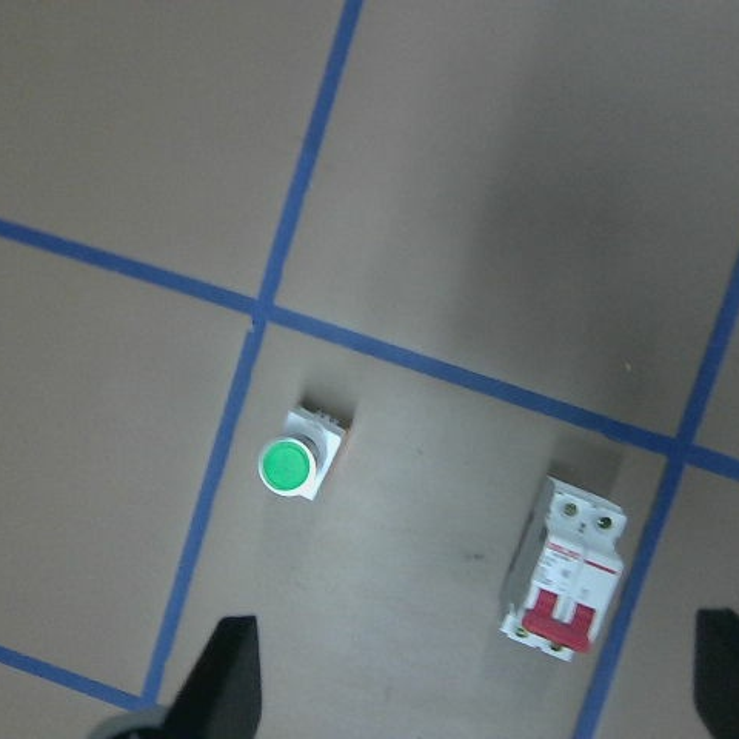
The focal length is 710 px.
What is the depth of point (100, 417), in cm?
40.4
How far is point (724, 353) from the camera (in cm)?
37.6
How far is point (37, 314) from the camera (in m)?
0.404
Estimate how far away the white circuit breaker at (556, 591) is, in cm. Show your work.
Physical size ≈ 7.8 cm
Opposite edges: (534, 649), (595, 496)
Size in pixels = √((595 - 534)² + (649 - 496)²) = 165 px
Distance from the camera = focal length × physical size / size in pixels = 710 × 7.8 / 165 = 33.6 cm
